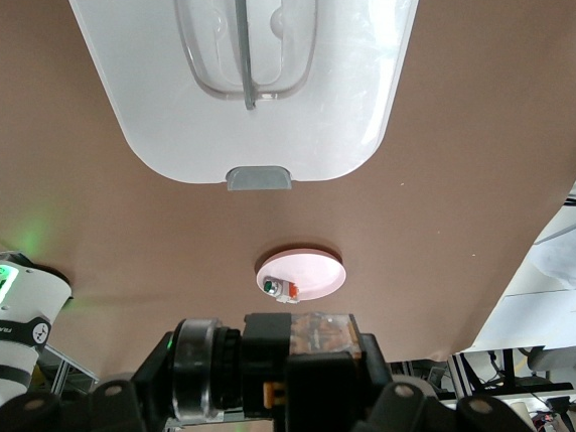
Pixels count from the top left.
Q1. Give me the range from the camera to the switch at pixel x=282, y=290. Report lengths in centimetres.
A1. Roughly 84.2 cm.

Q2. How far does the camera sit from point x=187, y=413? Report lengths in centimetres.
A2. I'd say 12.4 cm.

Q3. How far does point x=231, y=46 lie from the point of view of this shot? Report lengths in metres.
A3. Estimated at 0.289 m.

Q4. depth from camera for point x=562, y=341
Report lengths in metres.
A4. Roughly 1.242 m from the viewpoint.

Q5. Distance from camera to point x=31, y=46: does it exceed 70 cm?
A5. No

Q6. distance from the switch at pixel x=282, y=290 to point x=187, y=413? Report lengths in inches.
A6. Approximately 28.6 in.

